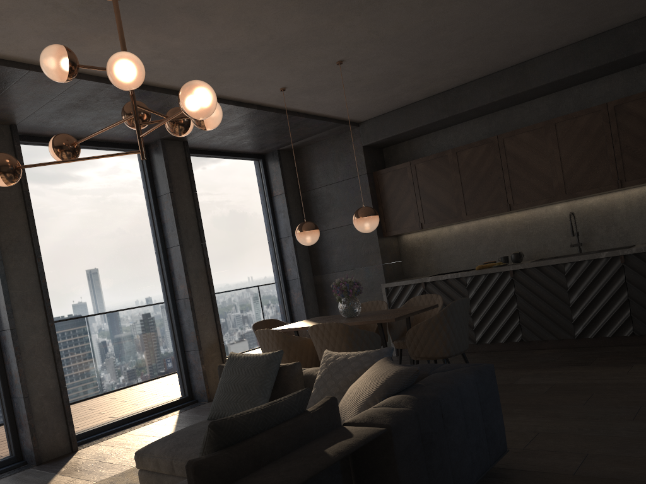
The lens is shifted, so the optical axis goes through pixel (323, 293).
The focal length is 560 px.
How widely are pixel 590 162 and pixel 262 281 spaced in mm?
4206

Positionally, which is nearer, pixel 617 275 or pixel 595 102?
pixel 617 275

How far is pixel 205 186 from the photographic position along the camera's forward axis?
701 centimetres

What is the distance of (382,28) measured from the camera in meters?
4.42

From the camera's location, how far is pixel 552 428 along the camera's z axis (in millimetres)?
3559

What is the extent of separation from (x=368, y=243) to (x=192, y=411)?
10.2 feet

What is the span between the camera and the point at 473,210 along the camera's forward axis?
656 centimetres

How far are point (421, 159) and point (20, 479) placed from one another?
17.7 feet

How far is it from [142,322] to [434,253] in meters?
3.75

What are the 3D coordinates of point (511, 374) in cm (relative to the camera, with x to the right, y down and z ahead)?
(175, 76, 516)

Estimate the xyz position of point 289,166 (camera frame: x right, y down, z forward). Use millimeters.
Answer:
(-469, -1790, 7888)

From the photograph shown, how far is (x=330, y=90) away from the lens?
5703mm

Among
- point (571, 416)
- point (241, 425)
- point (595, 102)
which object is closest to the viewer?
point (241, 425)

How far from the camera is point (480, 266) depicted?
6.49 meters

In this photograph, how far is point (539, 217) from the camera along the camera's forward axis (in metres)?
6.44

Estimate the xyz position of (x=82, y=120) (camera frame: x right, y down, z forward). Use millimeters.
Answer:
(-2237, -1610, 5179)

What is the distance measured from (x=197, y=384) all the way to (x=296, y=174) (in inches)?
131

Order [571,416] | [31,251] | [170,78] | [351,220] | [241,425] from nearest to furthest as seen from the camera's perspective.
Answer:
1. [241,425]
2. [571,416]
3. [170,78]
4. [31,251]
5. [351,220]

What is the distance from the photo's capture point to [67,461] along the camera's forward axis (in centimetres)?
479

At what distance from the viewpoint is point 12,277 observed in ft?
16.0

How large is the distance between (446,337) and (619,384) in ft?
4.41

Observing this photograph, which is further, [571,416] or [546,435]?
[571,416]

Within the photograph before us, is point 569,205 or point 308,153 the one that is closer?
point 569,205
